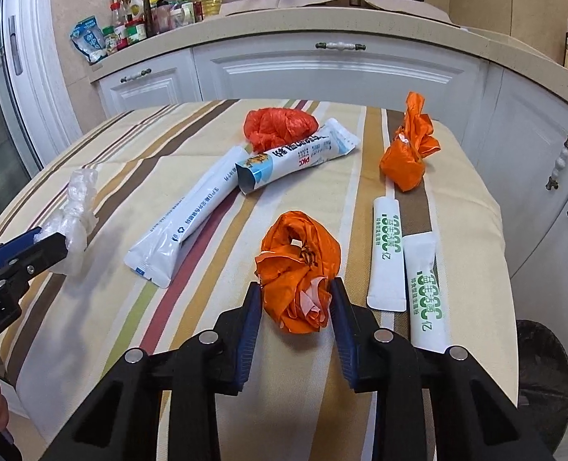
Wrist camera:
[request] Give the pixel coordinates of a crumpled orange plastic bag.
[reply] [297, 275]
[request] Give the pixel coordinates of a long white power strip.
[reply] I can't tell, because I don't see any long white power strip.
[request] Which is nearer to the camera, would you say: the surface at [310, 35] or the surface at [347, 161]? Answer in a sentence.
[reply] The surface at [347, 161] is the nearer one.
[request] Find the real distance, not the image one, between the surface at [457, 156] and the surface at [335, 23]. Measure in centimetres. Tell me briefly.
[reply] Close to 43.6 centimetres.
